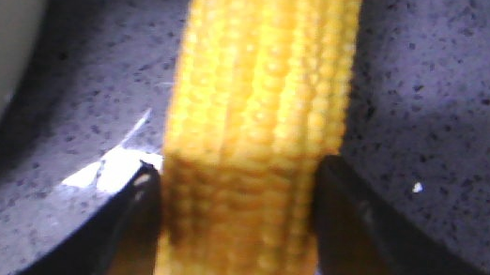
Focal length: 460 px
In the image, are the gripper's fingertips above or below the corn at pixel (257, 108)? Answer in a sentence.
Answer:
In the image, the gripper's fingertips are below the corn at pixel (257, 108).
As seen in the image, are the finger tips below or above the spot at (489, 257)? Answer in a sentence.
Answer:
In the image, the finger tips are above the spot at (489, 257).
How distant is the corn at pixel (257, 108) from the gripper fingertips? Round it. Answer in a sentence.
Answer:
The straight-line distance between the gripper tips and the corn at pixel (257, 108) is 0.02 meters.
